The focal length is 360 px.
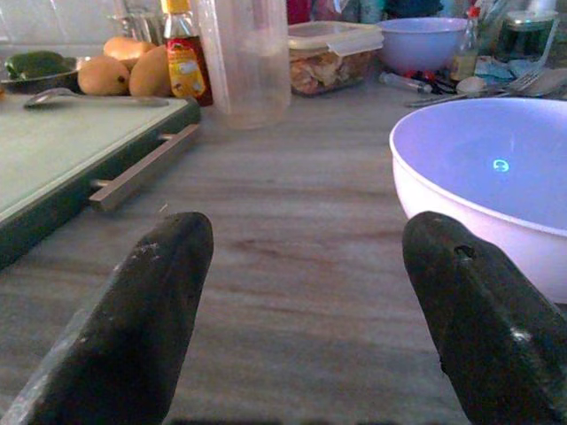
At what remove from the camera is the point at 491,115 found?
20.9 cm

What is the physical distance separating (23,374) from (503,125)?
274 millimetres

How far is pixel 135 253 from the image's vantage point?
0.233ft

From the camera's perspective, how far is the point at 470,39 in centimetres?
42.4

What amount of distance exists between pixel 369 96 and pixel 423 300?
0.378m

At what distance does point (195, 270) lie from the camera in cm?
8.8

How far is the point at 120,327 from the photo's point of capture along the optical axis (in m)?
0.056

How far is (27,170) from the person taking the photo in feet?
0.895

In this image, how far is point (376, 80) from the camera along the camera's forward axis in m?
0.481

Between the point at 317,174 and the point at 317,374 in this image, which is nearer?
the point at 317,374

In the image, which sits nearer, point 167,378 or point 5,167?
point 167,378

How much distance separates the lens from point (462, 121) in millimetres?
208

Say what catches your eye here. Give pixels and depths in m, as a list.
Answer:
- lilac bowl (497,177): 0.206 m

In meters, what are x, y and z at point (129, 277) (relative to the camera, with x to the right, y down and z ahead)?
(-0.028, 0.012, 0.064)

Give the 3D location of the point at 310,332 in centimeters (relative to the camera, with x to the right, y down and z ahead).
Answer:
(1.1, 5.3, 15.9)

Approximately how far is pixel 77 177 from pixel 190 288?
21.7cm

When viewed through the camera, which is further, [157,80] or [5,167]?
[157,80]

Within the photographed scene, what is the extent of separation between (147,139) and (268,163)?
11.5 centimetres
